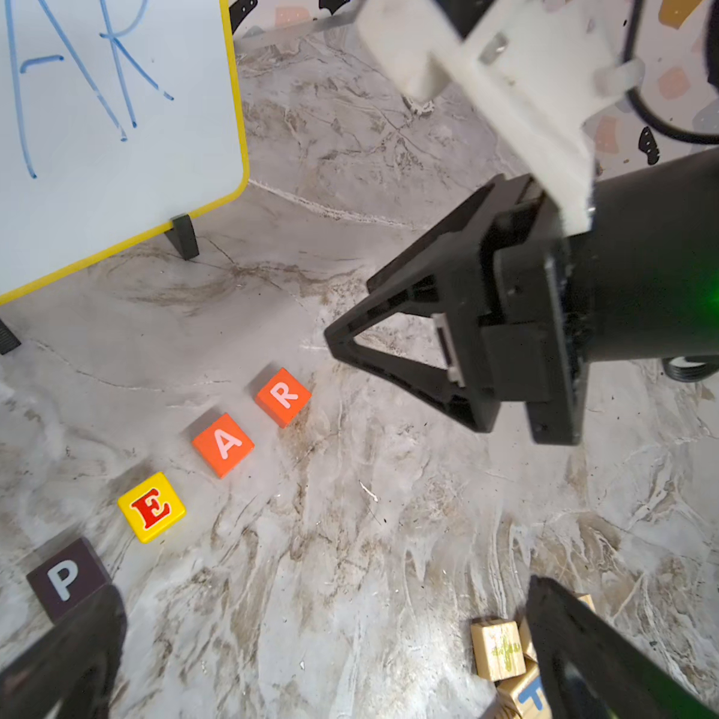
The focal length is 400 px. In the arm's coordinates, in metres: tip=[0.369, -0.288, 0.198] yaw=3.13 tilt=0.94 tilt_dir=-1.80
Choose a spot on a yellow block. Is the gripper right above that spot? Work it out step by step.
Yellow block: pixel (498, 652)
Going straight down, the gripper lands at: (249, 585)
Gap right in the picture: about 0.168 m
Gap up in the picture: about -0.040 m
Picture right, in the arm's axes = (cos(yaw), sin(yaw)) = (cos(3.13), sin(3.13)) = (-1.000, 0.012)
Picture up, in the arm's axes = (-sin(yaw), cos(yaw)) = (-0.012, -1.000)
Move = gap right * picture right + gap up * picture up = 0.168 * (-1.000, 0.012) + (-0.040) * (-0.012, -1.000) = (-0.168, 0.042) m
Goal = tip + move = (0.369, -0.288) + (-0.168, 0.042) = (0.201, -0.246) m
Distance to move = sqrt((-0.168)^2 + 0.042^2) = 0.173 m
Lined up (within 0.02 m)? 0.173 >= 0.02, so no
